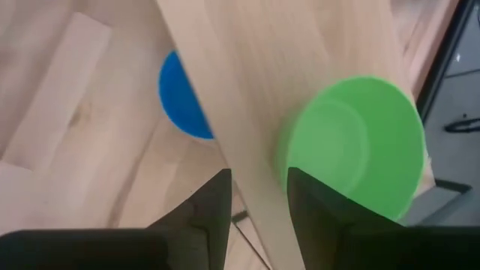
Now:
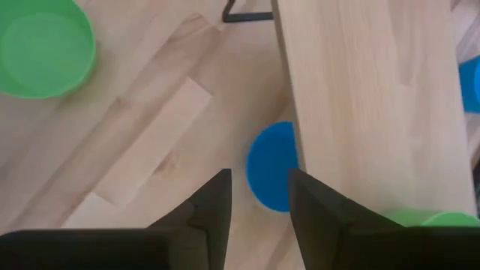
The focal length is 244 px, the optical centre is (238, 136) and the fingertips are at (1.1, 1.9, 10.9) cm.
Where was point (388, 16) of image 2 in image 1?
out of view
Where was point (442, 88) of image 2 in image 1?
out of view
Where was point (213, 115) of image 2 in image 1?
[119, 49]
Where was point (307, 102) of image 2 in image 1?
out of view
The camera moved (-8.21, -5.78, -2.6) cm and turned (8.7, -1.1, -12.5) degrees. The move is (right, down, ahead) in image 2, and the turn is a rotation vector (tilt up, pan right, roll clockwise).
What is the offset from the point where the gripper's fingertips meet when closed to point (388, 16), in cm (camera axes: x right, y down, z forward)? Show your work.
Match in image 1: out of view, so can't triangulate
Depth by eye ~ 23.2 cm
Right of the camera ~ 14.5 cm
Down from the camera ~ -11.5 cm
Offset = (right, down, depth) - fingertips = (14.5, -11.5, 23.2) - (1.1, 1.9, 10.9) = (13.4, -13.4, 12.3) cm
If I closed now, would that point be between the fingertips? no
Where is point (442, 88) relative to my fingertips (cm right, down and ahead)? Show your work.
Match in image 1: out of view, so can't triangulate
Depth by eye ~ 25.5 cm
Right of the camera ~ 21.7 cm
Down from the camera ~ -5.1 cm
Offset = (right, down, depth) - fingertips = (21.7, -5.1, 25.5) - (1.1, 1.9, 10.9) = (20.6, -7.0, 14.6) cm
If I closed now, would that point be between the fingertips? no
